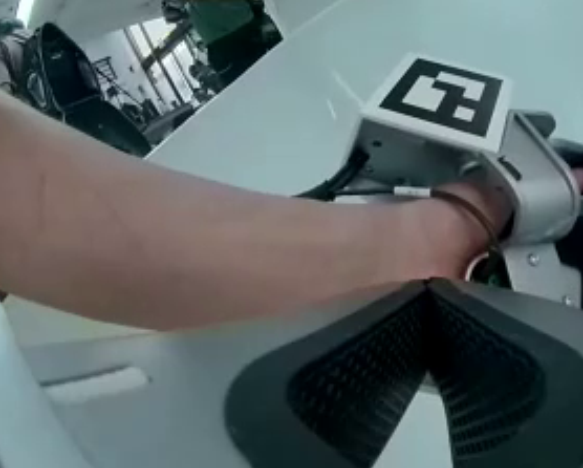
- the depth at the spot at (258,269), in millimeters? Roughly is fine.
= 129
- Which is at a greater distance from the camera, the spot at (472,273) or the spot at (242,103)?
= spot at (242,103)
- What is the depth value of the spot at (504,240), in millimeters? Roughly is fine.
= 113
